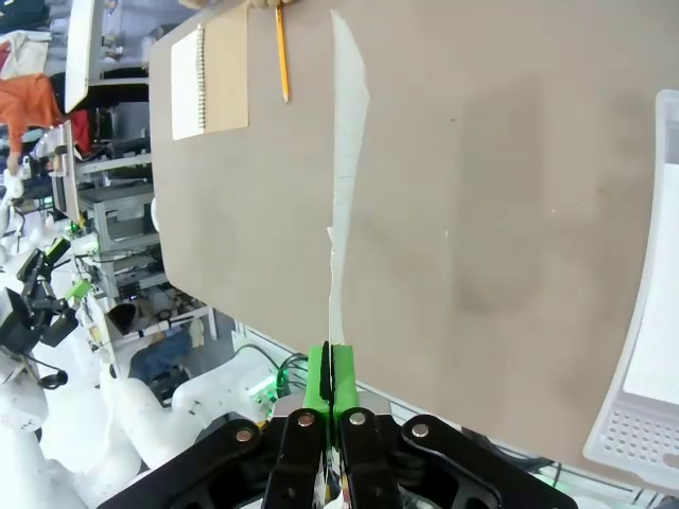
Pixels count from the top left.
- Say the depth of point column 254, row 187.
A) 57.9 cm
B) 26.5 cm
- A
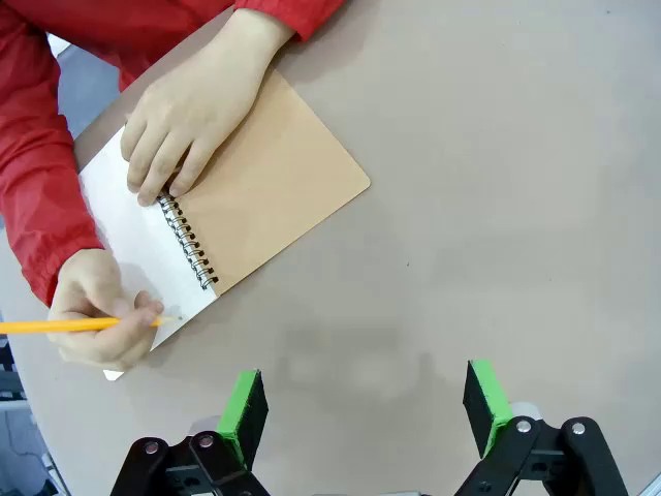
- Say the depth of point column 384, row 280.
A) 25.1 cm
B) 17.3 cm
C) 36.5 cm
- A
